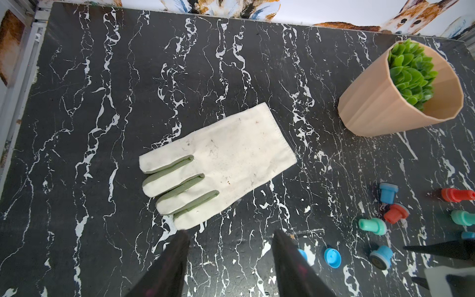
### From the camera's view, can you rule out the white glove being to the right of the flowerpot?
yes

### Were the flowerpot moved across to the gripper's other side, would it appear right of the gripper in the image?
no

